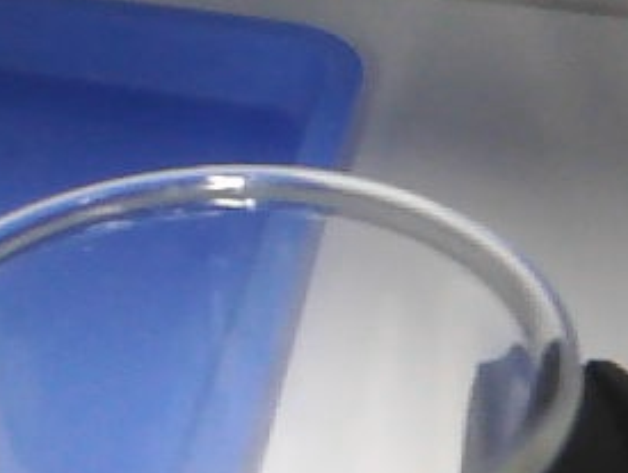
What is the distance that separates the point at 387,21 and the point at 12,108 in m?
0.185

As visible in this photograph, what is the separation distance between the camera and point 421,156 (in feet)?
1.481

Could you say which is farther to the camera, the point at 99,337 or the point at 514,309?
the point at 99,337

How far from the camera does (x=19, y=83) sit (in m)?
0.474

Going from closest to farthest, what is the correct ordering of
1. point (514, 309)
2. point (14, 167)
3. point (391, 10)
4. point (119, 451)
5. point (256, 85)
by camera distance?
point (514, 309) < point (119, 451) < point (14, 167) < point (256, 85) < point (391, 10)

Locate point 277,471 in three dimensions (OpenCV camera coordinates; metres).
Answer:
(-0.010, 0.063, 0.311)

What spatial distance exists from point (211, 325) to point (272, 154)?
0.381ft

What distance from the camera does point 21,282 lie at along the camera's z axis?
12.0 cm

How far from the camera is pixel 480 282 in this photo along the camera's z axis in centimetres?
11.6

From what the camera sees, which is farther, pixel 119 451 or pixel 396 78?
pixel 396 78

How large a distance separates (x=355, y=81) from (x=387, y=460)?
0.556 ft

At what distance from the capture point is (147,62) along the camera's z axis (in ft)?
1.546

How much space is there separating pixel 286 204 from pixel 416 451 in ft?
0.643

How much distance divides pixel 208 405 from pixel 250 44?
19.7cm

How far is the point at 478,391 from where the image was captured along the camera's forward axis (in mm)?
115

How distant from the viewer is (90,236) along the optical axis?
12.8cm

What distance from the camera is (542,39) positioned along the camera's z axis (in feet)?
1.726

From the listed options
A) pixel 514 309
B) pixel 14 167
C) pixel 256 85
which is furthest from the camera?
pixel 256 85

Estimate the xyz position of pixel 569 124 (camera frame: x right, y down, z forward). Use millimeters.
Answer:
(105, -47, 474)

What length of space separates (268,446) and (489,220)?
149mm

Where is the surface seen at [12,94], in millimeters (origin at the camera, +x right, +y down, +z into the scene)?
(-127, -59, 466)

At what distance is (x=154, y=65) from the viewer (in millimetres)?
471

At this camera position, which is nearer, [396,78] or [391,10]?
[396,78]
